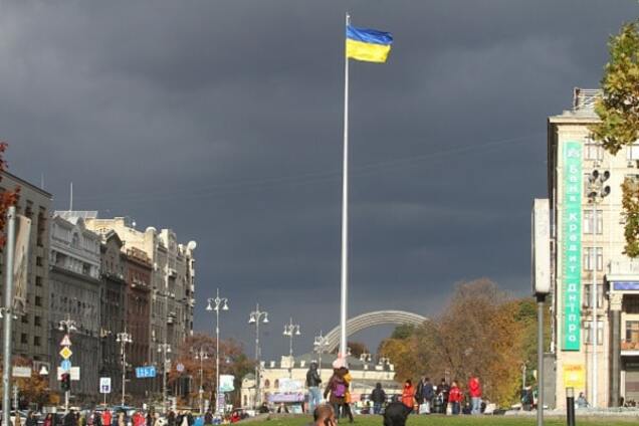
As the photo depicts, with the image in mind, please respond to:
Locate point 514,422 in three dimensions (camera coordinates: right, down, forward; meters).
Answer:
(6.60, 7.08, 50.06)

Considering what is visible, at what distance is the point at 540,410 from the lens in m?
18.5

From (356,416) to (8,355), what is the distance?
35.4 m

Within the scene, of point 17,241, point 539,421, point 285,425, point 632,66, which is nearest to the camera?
point 539,421

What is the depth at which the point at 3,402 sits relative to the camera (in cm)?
2236

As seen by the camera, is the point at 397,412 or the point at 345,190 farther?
the point at 345,190

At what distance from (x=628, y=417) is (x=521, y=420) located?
17.8ft

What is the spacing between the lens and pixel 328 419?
18469 millimetres

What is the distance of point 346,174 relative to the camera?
62.4 metres

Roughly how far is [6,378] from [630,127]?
51.2 feet

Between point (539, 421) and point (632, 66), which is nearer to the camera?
point (539, 421)

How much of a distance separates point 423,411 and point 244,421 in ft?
59.0

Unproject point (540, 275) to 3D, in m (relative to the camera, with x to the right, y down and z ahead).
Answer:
(2.66, 0.76, 17.86)

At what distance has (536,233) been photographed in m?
18.1

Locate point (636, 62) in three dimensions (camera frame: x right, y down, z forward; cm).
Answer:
(689, -327, 3222)

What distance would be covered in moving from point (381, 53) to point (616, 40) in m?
31.0

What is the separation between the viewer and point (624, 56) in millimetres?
32000

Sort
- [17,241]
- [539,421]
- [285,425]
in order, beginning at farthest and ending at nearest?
[285,425] → [17,241] → [539,421]

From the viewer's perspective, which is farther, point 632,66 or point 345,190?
point 345,190

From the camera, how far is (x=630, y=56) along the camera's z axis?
32.3 meters

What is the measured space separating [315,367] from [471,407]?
18561 mm

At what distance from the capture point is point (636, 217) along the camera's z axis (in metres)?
32.7

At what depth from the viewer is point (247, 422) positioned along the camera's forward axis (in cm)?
5444
